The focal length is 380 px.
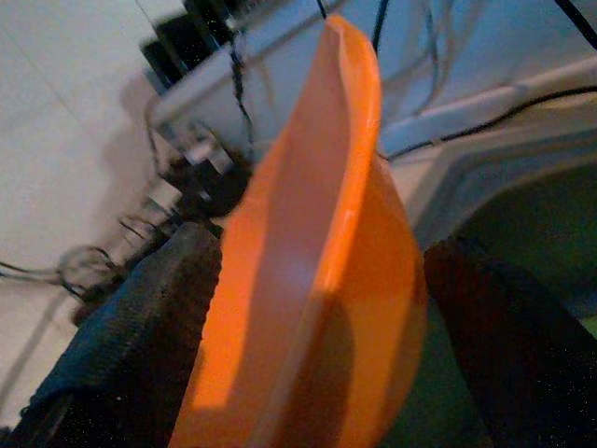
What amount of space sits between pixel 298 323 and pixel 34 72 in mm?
868

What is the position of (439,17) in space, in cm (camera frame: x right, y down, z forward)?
(14.4, -20.0, 36.4)

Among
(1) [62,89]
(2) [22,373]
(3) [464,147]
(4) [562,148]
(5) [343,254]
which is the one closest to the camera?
(5) [343,254]

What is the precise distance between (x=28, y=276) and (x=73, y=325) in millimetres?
153

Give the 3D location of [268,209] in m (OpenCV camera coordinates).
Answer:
(-0.015, -0.006, 0.219)

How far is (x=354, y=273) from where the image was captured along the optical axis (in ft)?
0.254

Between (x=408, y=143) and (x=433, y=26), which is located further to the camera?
(x=408, y=143)

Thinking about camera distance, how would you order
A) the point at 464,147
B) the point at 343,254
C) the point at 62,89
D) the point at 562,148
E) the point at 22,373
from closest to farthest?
the point at 343,254 < the point at 562,148 < the point at 464,147 < the point at 22,373 < the point at 62,89

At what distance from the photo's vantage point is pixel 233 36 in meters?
0.525

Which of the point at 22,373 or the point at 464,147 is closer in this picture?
the point at 464,147

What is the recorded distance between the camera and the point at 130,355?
5.9 centimetres

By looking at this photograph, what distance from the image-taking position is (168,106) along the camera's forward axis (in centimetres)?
74.3

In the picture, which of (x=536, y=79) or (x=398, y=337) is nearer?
(x=398, y=337)

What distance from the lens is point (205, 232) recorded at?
97 mm

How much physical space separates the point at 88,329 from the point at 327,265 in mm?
43

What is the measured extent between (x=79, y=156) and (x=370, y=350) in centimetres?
80.0

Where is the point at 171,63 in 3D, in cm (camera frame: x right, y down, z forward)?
(-25.0, -31.7, 75.3)

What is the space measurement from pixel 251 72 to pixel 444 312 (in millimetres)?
534

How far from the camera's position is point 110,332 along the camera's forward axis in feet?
0.199

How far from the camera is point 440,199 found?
0.352 meters

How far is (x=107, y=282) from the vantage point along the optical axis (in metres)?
0.568

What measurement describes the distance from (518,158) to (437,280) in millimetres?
303

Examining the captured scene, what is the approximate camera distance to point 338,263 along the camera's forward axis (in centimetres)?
7.1
